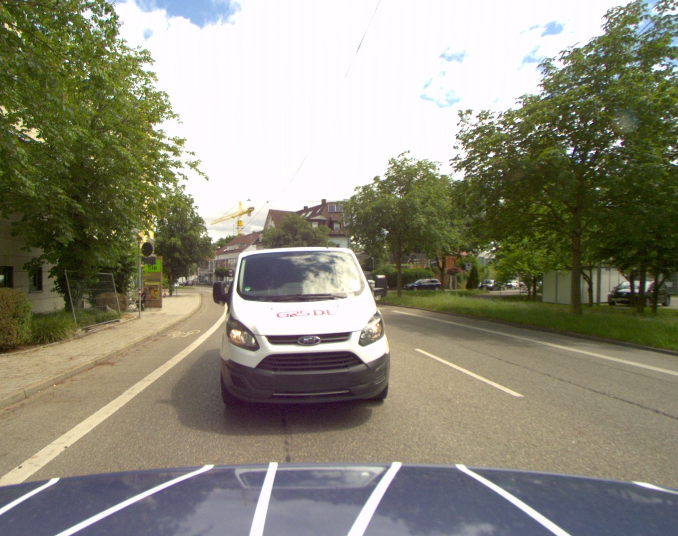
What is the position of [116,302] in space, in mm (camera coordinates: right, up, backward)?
(-8607, -1319, -12708)

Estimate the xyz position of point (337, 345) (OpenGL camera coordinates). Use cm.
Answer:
(-5, -77, -362)

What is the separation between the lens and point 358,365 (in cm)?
359

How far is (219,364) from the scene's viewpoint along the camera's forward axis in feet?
12.5

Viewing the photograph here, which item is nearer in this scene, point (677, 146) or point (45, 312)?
point (677, 146)

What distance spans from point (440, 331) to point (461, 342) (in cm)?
193

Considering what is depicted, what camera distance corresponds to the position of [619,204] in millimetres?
11924

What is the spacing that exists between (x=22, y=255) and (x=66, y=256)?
3.64 feet

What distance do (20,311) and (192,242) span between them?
26.6m

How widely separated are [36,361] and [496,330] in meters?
12.6

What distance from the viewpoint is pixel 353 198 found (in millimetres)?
23736

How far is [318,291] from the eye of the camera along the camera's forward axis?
5.51 meters

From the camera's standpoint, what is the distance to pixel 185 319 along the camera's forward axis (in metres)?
14.5

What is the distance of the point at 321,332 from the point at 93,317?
12.6 metres

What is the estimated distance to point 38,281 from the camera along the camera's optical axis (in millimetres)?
11436

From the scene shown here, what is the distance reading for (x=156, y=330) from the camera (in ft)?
37.3

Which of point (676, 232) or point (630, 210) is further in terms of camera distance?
point (630, 210)

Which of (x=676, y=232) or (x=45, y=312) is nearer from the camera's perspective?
(x=676, y=232)

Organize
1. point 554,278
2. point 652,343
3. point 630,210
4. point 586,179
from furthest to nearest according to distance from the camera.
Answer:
point 554,278, point 586,179, point 630,210, point 652,343

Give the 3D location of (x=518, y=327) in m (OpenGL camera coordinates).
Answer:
(5.47, -1.90, -12.70)

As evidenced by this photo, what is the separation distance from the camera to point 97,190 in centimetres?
1025

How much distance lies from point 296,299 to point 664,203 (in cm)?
941

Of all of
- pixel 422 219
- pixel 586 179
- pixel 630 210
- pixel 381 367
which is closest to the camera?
pixel 381 367
